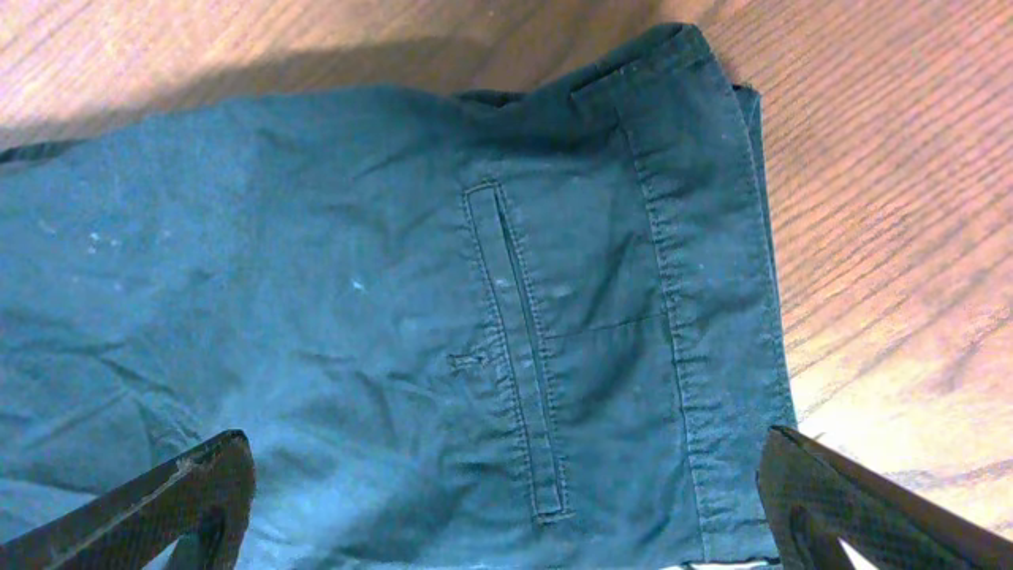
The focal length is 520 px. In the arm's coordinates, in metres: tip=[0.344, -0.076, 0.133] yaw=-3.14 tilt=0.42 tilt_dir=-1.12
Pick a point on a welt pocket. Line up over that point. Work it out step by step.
Welt pocket: at (515, 364)
Spot straight below the gripper: (560, 346)
Gap right in the picture ≈ -0.020 m
Gap up in the picture ≈ -0.010 m
Picture right, in the arm's axes = (cos(yaw), sin(yaw)) = (cos(-3.14), sin(-3.14)) = (-1.000, -0.002)
Picture up, in the arm's axes = (-sin(yaw), cos(yaw)) = (0.002, -1.000)
Move = gap right * picture right + gap up * picture up = -0.020 * (-1.000, -0.002) + (-0.010) * (0.002, -1.000) = (0.020, 0.010) m
Target = tip + move = (0.344, -0.076) + (0.020, 0.010) = (0.364, -0.066) m
Length of the move = sqrt(0.020^2 + 0.010^2) = 0.022 m
Lined up before the move (within 0.02 m)? 0.022 >= 0.02, so no
